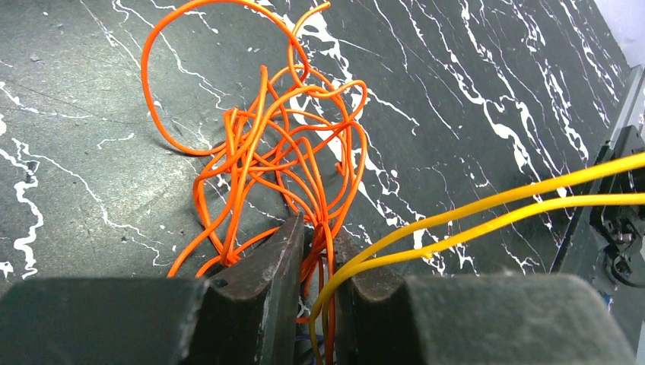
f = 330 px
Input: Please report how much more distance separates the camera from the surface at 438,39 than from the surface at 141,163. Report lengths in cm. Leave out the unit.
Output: 11.9
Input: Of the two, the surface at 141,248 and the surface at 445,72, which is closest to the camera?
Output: surface at 141,248
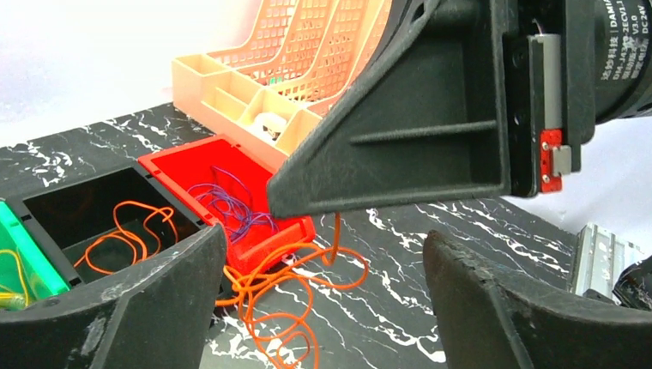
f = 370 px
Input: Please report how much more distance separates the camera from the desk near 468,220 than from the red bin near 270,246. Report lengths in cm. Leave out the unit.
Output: 19.3
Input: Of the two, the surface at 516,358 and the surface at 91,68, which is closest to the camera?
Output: surface at 516,358
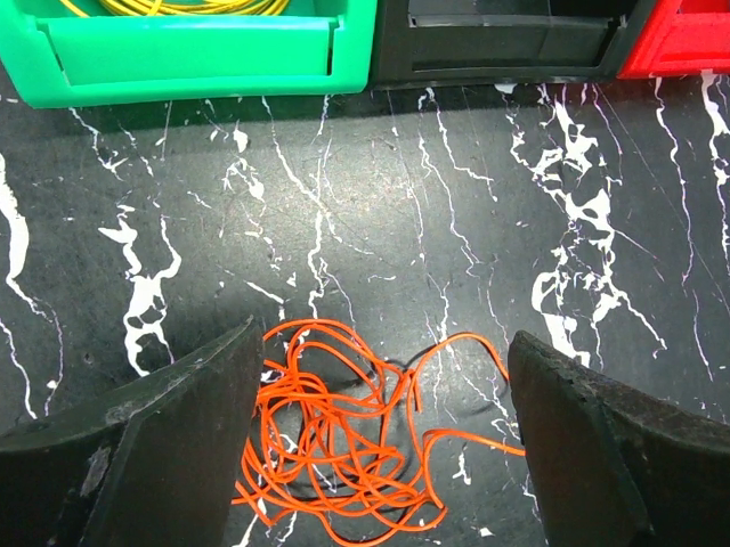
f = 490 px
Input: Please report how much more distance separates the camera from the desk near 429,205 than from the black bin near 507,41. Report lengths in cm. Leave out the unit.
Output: 3.5
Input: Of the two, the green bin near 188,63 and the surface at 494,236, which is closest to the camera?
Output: green bin near 188,63
